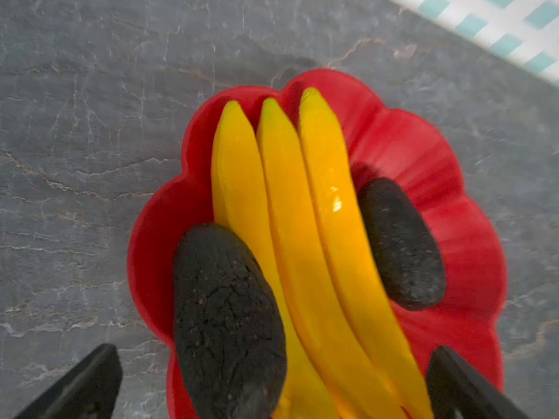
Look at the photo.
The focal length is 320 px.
### what's the side-to-side gap from the fingers to the red bowl at pixel (398,148)
Measure in cm.
Right by 10.7 centimeters

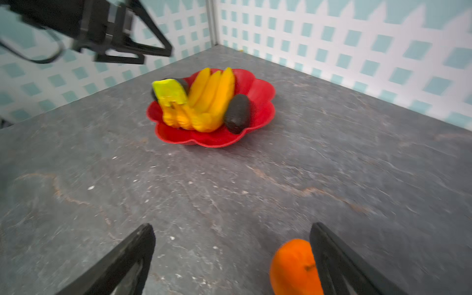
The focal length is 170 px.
### what's the side-to-side gap from the fingers to the red bowl at pixel (259,90)
Measure in cm.
Right by 6.5 centimeters

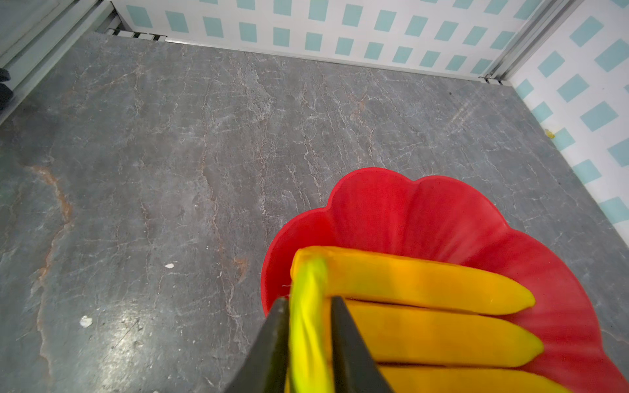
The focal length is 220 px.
### what's the side-to-side gap from the fingers to the red bowl at pixel (431,218)
Measure in cm.
Right by 11.9 centimeters

